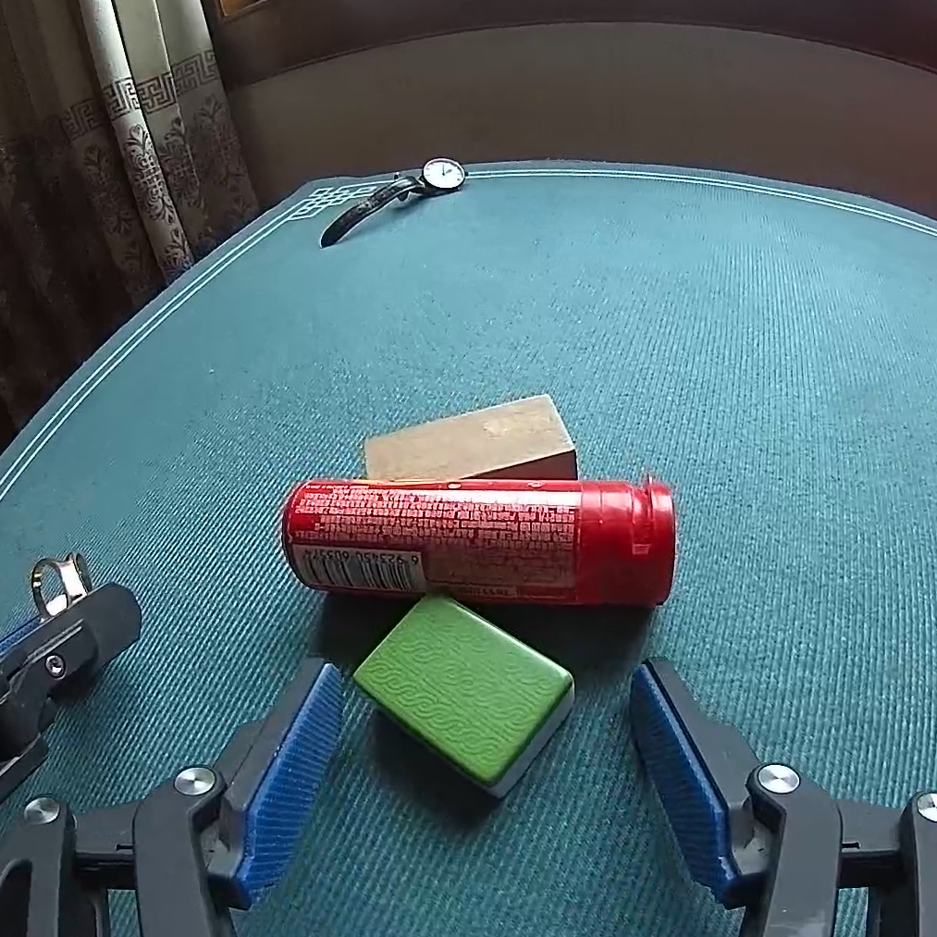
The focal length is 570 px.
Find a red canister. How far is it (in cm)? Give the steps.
Position in the image: (474, 540)
Edge pixels: (478, 479), (478, 600)
Size in the image = 600 - 479 = 121 px
Real size ~ 2.7 cm
Distance = focal length * real size / size in the image = 570 * 2.7 / 121 = 12.7 cm
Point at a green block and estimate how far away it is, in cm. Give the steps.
Position in the image: (452, 678)
Edge pixels: (424, 742), (506, 633)
Size in the image = sqrt((506 - 424)**2 + (742 - 633)**2) = 136 px
Real size ~ 2.8 cm
Distance = focal length * real size / size in the image = 570 * 2.8 / 136 = 11.7 cm
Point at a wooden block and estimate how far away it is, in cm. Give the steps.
Position in the image: (520, 440)
Edge pixels: (371, 437), (569, 437)
Size in the image = 569 - 371 = 198 px
Real size ~ 6.0 cm
Distance = focal length * real size / size in the image = 570 * 6.0 / 198 = 17.3 cm
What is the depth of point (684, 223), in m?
0.279
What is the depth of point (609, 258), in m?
0.257
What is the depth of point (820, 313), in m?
0.210
